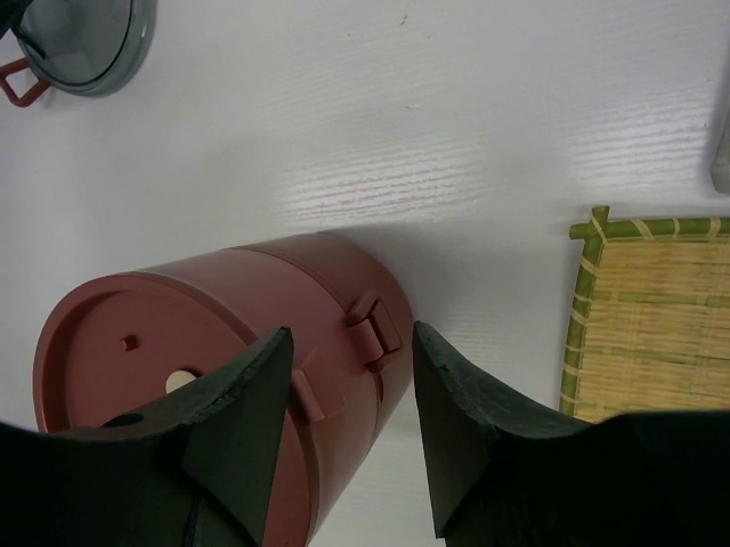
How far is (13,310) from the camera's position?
1.544ft

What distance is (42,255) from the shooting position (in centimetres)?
43.4

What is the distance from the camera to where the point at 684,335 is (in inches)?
9.56

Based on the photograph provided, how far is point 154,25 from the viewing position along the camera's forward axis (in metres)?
0.334

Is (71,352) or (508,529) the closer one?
(508,529)

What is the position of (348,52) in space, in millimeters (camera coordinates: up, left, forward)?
(142, 12, 285)

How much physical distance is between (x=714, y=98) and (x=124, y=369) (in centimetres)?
30.6

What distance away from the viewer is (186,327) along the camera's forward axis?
170mm

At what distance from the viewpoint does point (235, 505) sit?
0.285 ft

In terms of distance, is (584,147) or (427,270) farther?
(427,270)

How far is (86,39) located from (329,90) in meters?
0.207

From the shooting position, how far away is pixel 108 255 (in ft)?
1.314

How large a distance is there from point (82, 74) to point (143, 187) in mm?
97

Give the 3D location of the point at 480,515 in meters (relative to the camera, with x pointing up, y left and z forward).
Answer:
(-0.035, -0.016, 0.065)

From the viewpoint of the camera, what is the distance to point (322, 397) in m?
0.160

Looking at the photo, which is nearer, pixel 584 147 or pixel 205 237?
pixel 584 147

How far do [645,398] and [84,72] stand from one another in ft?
1.499

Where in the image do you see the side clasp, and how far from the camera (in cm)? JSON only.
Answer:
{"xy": [376, 328], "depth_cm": 21.5}
